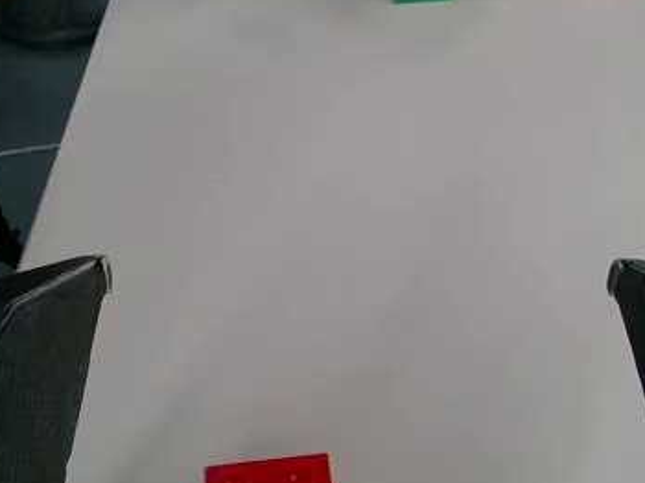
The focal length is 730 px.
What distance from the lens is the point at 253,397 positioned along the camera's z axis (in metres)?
0.22

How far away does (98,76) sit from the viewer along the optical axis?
35.1 cm

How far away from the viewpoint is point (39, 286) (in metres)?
0.08

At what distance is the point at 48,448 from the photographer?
80 millimetres

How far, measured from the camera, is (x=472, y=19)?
0.36 meters

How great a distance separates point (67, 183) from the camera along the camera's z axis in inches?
11.79

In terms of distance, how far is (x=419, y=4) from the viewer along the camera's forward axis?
1.207 feet

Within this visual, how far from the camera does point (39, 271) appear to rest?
87 millimetres
